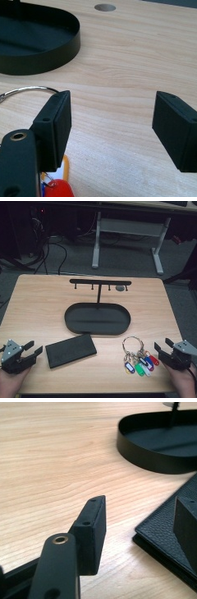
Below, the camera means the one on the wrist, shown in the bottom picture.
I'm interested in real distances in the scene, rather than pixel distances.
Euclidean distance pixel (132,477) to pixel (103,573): 14 cm
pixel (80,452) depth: 28 cm
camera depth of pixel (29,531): 17 cm
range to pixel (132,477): 24 cm
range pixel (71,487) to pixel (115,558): 10 cm
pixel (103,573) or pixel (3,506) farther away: Pixel (3,506)
